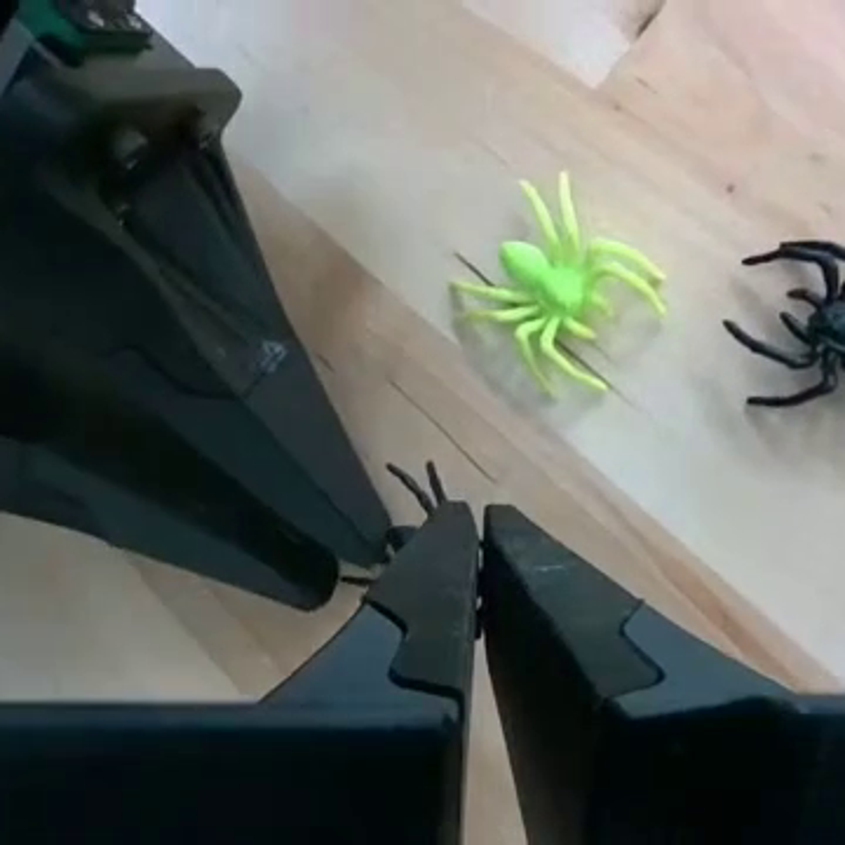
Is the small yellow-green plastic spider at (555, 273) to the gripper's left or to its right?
right
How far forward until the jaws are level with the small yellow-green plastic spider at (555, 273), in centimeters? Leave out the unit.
2.1
